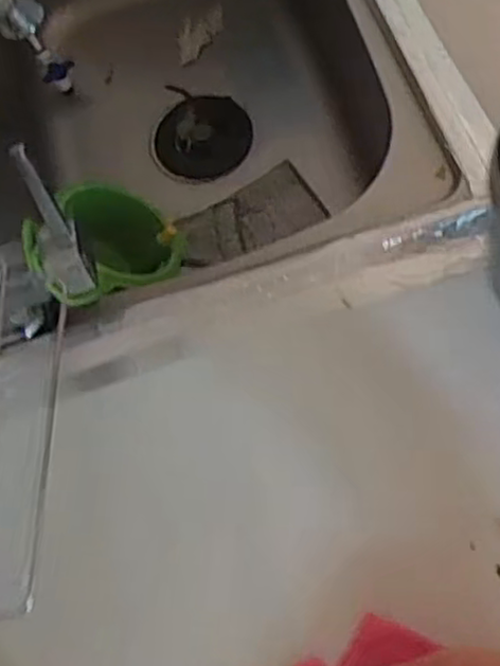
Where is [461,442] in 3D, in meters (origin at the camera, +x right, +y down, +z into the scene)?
(0.129, 0.066, 0.458)

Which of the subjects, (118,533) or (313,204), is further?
(313,204)

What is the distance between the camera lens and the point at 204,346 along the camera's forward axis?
1.667 ft

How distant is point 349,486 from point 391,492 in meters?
0.026

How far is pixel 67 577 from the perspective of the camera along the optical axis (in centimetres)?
47.1

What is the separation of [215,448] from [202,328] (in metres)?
0.081

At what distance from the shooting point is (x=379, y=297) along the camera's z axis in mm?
504

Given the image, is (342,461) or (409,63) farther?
(409,63)

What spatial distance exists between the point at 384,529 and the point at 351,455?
4.6 centimetres

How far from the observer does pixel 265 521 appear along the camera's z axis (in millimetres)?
465

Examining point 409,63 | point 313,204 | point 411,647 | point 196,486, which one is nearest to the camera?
point 411,647

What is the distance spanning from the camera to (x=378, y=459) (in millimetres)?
465

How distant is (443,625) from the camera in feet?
1.429

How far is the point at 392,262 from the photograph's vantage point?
50.9 cm

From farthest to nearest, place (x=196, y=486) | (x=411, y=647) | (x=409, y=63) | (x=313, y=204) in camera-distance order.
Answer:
(x=313, y=204) > (x=409, y=63) > (x=196, y=486) > (x=411, y=647)

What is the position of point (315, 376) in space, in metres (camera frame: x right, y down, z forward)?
(0.043, 0.027, 0.487)

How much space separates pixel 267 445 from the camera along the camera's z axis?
0.476 metres

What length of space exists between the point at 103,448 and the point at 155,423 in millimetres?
35

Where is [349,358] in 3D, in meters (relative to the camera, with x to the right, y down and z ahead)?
(0.065, 0.016, 0.490)

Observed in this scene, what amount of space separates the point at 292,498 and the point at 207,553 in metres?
0.059

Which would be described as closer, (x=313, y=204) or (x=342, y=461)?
(x=342, y=461)

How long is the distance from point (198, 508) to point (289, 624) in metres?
0.084

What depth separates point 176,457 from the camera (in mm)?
487
